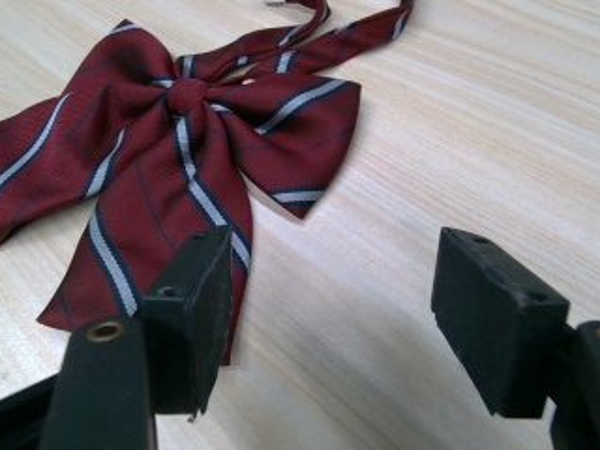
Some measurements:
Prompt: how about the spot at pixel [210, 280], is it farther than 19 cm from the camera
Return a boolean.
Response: False

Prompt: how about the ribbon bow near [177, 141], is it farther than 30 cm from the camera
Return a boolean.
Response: False

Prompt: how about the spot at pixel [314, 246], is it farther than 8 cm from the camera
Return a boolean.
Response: True

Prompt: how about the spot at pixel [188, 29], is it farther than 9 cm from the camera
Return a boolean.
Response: True

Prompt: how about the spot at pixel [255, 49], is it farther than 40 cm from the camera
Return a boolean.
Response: False

